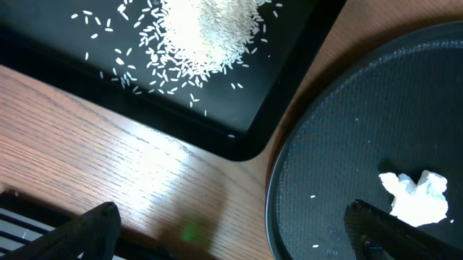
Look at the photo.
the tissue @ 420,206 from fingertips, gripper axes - 20.3 centimetres right; 11.2 centimetres down; 11.9 centimetres forward.
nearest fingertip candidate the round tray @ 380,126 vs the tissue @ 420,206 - The round tray.
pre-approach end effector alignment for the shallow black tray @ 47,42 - 16.0 centimetres left; 5.2 centimetres up.
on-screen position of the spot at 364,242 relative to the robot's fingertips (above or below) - Below.
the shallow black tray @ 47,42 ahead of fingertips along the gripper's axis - 14.2 centimetres.
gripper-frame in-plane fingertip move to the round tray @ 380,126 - 15.5 centimetres right; 3.2 centimetres down.
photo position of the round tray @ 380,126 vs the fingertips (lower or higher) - Higher.
